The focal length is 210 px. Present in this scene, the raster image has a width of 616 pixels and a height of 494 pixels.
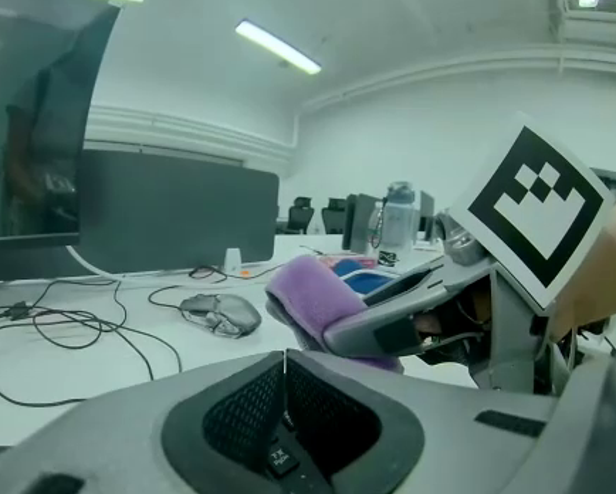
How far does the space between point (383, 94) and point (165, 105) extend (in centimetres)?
310.1

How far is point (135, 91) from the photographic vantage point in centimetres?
192.2

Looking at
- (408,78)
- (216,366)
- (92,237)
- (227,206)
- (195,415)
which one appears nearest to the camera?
(195,415)

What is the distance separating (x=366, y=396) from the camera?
63 mm

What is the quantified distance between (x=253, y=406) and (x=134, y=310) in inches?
11.43

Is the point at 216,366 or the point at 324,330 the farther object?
the point at 324,330

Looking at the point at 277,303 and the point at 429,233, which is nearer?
the point at 277,303

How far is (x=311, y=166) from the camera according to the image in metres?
3.581

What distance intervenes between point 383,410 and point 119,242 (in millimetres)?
466

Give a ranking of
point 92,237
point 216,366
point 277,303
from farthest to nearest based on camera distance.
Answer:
point 92,237 > point 277,303 > point 216,366

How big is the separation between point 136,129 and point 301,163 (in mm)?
2689

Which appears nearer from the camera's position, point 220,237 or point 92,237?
point 92,237

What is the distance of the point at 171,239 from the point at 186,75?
3427mm

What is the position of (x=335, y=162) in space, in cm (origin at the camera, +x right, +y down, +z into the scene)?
(45.6, -133.4, 329.4)

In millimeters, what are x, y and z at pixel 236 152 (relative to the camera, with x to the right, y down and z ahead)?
(-1176, -1603, 3305)

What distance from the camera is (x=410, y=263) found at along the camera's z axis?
875 millimetres

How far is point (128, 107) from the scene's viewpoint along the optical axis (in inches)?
72.29

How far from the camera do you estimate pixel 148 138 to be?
2401 mm

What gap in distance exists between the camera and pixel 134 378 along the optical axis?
14.0cm

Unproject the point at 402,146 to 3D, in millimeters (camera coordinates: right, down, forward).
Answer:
(1282, -1322, 2659)

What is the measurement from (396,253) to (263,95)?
149.87 inches

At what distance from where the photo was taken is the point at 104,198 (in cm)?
28.2

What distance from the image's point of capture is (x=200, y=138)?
2.829 m
